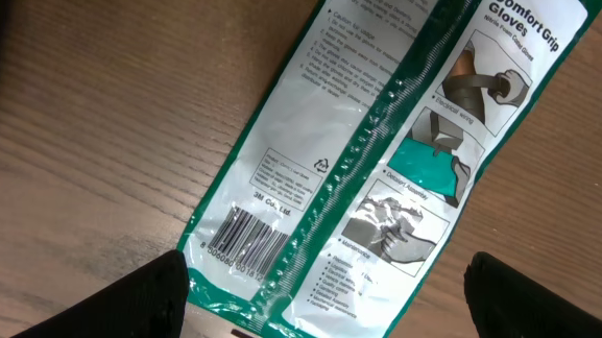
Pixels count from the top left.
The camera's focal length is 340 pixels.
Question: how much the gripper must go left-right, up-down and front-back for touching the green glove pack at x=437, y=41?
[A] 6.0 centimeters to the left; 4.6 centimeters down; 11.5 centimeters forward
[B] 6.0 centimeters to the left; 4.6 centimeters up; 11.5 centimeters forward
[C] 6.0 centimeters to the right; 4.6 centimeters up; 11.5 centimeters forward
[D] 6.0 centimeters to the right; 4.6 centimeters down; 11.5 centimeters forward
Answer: [C]

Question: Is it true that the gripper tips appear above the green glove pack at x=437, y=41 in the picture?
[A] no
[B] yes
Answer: [A]

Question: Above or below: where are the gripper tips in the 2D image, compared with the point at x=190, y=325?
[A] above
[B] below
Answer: [A]

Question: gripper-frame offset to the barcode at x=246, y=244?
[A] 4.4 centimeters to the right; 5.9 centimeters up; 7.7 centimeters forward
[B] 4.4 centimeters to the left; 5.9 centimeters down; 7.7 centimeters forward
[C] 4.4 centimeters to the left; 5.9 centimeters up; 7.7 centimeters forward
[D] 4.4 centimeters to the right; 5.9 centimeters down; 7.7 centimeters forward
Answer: [B]

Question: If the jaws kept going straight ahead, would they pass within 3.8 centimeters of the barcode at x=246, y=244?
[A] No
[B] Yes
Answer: [A]

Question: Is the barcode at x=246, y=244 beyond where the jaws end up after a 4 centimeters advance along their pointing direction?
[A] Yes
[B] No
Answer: [A]

